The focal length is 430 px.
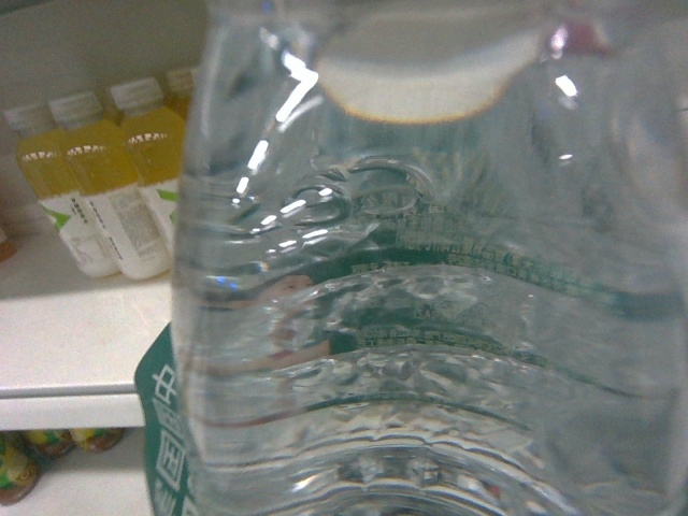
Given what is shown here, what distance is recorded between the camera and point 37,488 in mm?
627

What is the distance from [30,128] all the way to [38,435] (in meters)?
0.471

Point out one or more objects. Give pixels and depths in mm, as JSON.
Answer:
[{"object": "dark green label", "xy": [159, 429], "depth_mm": 111}]

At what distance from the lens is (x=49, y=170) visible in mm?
413

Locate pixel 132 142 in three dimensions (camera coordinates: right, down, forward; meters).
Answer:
(-0.192, -0.110, 0.374)

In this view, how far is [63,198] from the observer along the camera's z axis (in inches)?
16.75

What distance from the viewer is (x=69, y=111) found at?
1.234 feet

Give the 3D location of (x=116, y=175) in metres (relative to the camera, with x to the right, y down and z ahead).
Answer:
(-0.218, -0.085, 0.395)

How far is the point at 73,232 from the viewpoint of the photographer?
442mm

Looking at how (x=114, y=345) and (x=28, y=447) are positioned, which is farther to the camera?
(x=28, y=447)

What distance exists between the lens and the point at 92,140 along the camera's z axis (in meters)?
0.384

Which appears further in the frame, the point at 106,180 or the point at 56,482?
the point at 56,482

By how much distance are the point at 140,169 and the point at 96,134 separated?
51 millimetres

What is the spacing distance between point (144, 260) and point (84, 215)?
0.079 m

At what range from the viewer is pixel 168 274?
45.2 cm

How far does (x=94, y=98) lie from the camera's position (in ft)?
1.253

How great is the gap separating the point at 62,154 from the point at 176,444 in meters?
0.396
